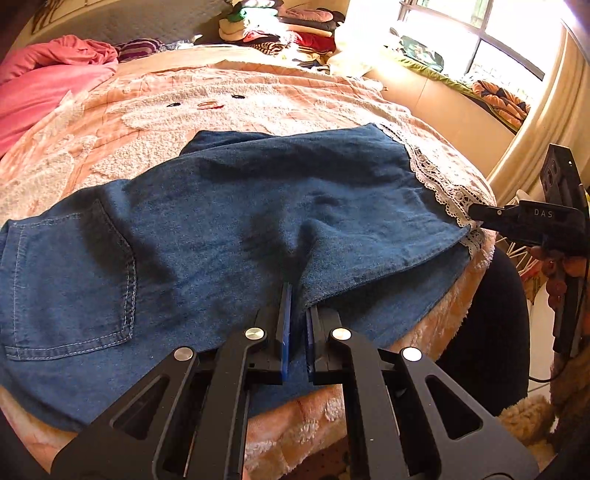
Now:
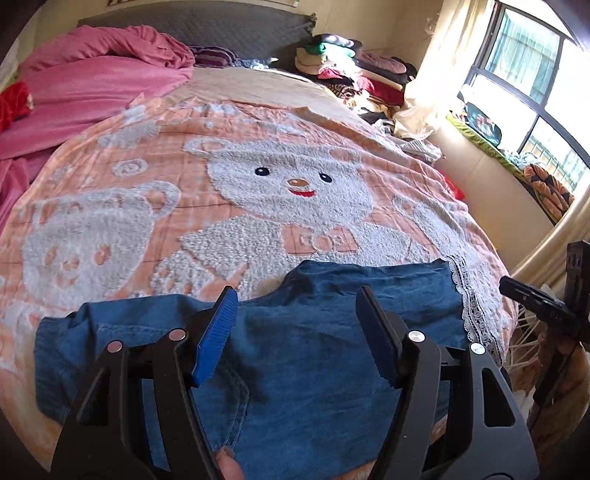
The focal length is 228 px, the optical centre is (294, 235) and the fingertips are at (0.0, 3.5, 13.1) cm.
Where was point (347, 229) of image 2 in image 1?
[259, 124]
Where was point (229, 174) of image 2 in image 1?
[140, 112]
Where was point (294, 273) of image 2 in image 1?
[185, 149]
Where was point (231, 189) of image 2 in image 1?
[141, 121]
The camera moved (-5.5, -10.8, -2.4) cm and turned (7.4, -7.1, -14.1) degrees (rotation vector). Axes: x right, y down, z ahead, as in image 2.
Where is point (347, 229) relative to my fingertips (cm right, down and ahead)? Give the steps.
Same point in image 1: (259, 124)
Lens distortion: too large to triangulate
Depth: about 32.3 cm
Right of the camera: about 7.7 cm
Down from the camera: about -0.9 cm
Offset = (right, down, depth) - fingertips = (7.7, -0.9, 32.3) - (0.0, 3.5, 13.1) = (7.7, -4.4, 19.2) cm
Between the fingers? no
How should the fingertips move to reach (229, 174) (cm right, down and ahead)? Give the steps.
Same point in image 1: (140, 112)
Lens distortion: too large to triangulate
Depth: about 32.3 cm
Right of the camera: about -9.6 cm
Down from the camera: about -9.2 cm
Offset = (right, down, depth) - fingertips = (-9.6, -9.2, 32.3) - (0.0, 3.5, 13.1) = (-9.6, -12.7, 19.2) cm
Between the fingers? no
